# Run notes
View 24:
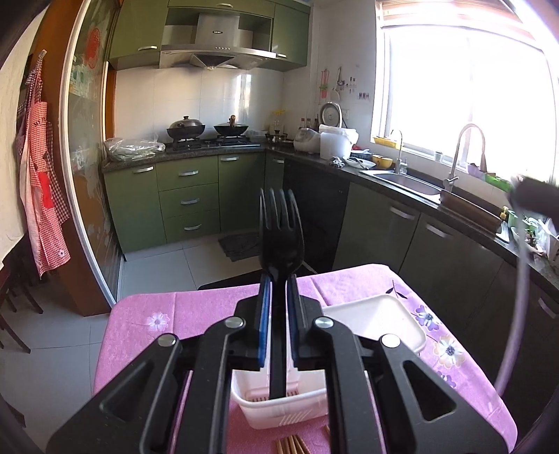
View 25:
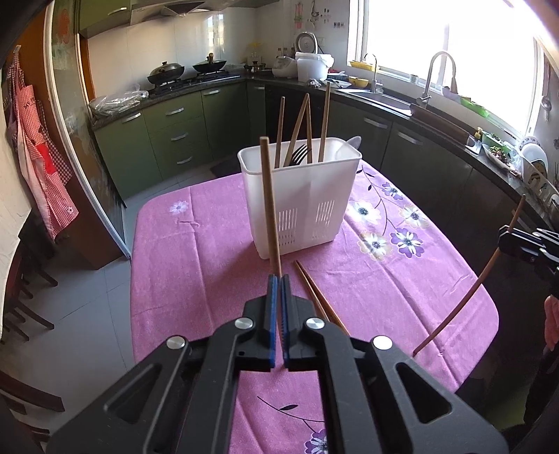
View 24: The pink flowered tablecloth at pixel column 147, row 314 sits 0.299 metres from the camera.
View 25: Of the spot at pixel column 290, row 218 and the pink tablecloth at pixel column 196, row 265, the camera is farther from the pink tablecloth at pixel column 196, row 265.
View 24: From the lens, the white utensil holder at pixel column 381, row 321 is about 0.164 metres away.
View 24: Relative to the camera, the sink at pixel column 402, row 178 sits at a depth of 1.101 metres.
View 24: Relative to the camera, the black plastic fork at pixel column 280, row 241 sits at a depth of 0.124 metres.
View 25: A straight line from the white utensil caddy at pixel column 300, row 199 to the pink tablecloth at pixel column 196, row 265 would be 0.195 metres long.
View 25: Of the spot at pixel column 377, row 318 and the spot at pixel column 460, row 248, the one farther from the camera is the spot at pixel column 460, row 248.
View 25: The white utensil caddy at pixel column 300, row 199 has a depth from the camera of 0.257 metres.
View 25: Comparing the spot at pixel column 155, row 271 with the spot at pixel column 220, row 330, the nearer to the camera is the spot at pixel column 220, row 330.
